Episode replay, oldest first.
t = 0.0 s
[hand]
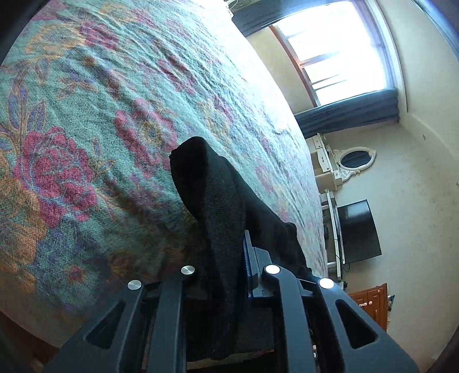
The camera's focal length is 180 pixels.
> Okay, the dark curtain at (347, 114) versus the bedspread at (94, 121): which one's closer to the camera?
the bedspread
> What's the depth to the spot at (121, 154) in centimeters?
about 11.6 cm
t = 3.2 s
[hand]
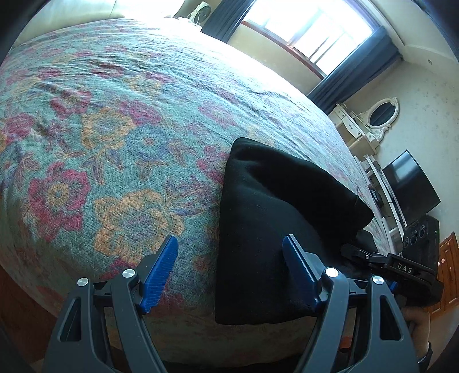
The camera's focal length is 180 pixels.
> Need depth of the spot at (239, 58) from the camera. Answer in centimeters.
about 83.4 cm
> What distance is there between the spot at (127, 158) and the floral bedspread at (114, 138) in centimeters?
about 3.4 cm
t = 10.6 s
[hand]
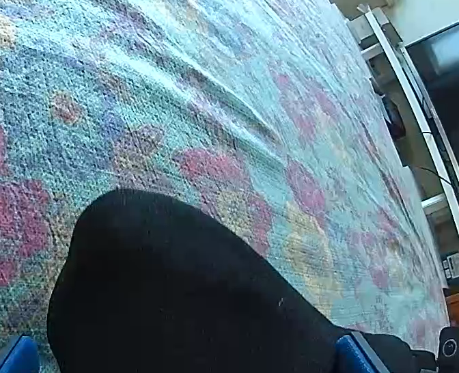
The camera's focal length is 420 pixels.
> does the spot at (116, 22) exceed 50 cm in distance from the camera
no
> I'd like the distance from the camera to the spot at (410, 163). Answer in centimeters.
about 174.6 cm
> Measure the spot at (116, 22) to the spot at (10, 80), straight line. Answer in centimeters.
about 8.7 cm
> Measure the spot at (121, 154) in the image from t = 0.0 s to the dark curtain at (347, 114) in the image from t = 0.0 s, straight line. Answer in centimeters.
about 361.4 cm
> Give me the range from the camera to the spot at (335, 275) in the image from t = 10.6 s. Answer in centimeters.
about 30.6 cm
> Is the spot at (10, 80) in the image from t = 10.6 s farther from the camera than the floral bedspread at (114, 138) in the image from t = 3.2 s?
no
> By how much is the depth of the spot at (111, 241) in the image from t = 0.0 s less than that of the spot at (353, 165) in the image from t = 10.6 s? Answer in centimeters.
39.1 cm
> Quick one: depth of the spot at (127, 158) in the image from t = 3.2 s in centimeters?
about 15.3 cm
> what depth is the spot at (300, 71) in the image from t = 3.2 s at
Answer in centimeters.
about 241.5 cm
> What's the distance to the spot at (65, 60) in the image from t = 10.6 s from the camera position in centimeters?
about 15.7 cm
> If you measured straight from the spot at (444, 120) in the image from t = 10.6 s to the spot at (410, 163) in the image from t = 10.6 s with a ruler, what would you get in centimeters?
about 26.2 cm
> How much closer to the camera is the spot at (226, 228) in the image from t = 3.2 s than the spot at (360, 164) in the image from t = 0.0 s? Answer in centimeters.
227.0 cm
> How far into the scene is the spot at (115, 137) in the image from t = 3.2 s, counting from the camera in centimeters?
about 15.7 cm
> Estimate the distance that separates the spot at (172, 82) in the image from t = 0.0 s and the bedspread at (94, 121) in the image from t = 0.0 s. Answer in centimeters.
about 13.3 cm
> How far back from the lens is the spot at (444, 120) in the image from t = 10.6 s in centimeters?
about 169.3 cm
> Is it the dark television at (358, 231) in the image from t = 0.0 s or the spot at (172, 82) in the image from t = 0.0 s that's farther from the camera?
the dark television at (358, 231) in the image from t = 0.0 s
